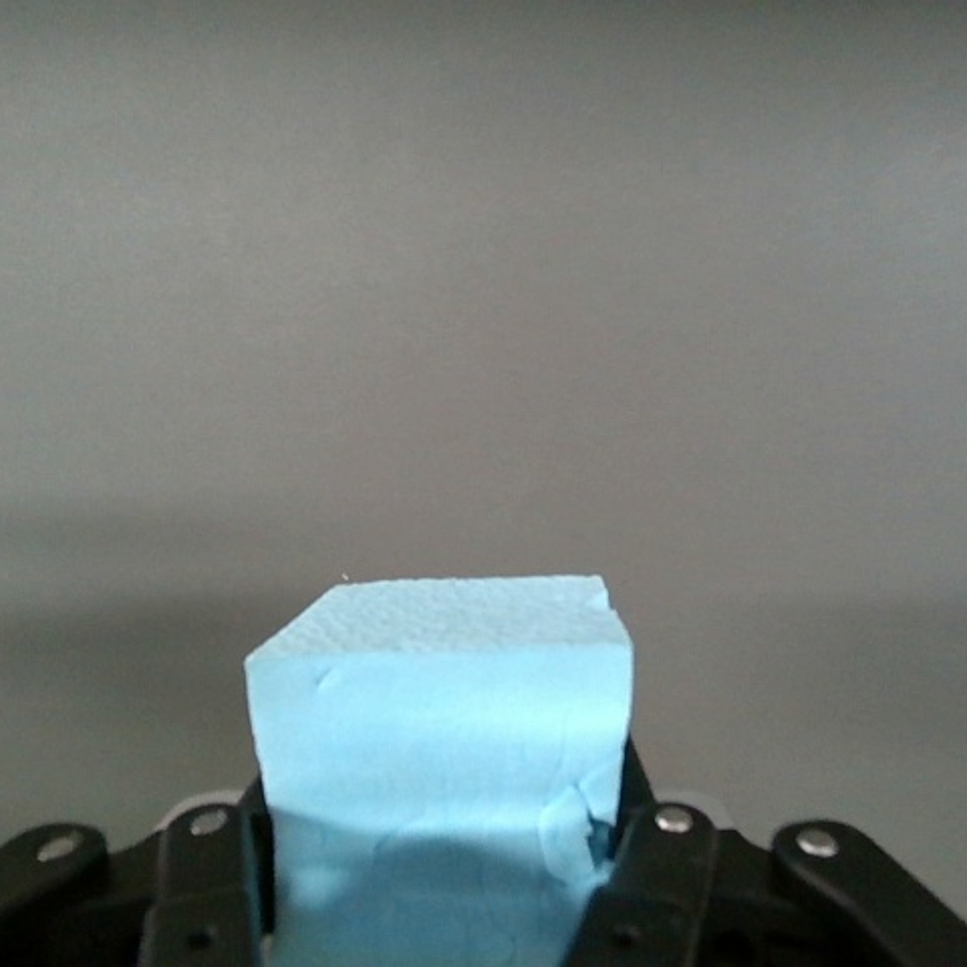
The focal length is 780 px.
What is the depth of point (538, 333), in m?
0.467
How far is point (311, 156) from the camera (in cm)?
46.8
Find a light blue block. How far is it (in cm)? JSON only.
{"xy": [440, 724], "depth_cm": 12.9}
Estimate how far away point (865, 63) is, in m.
0.423
